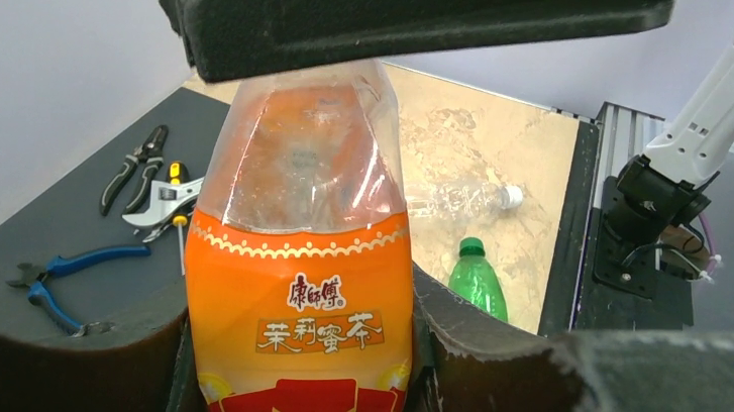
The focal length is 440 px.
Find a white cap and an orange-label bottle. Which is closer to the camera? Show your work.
White cap: at (513, 190), depth ≈ 60.6 cm
Orange-label bottle: at (299, 250), depth ≈ 8.0 cm
Compare the depths: 8.0 < 60.6
Answer: orange-label bottle
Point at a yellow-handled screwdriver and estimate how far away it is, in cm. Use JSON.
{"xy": [180, 175], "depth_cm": 58.4}
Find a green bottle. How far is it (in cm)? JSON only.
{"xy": [474, 281], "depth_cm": 51.2}
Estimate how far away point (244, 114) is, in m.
0.088
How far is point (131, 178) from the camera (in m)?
0.607
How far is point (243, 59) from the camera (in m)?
0.070
